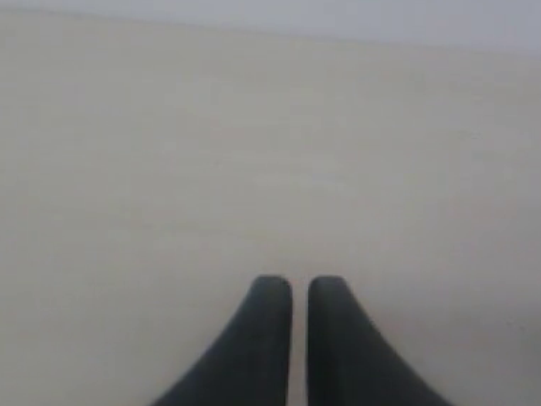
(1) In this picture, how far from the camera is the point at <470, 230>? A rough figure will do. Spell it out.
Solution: forty-four centimetres
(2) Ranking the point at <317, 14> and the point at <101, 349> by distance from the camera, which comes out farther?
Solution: the point at <317, 14>
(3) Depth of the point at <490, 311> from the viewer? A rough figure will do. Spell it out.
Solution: thirty-nine centimetres
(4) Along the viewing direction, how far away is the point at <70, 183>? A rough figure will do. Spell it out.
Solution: forty-seven centimetres
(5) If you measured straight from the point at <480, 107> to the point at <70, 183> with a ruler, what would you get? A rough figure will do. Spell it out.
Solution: thirty-three centimetres
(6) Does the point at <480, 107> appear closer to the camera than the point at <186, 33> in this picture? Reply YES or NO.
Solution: YES
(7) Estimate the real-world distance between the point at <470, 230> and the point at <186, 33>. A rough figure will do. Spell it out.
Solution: thirty-six centimetres
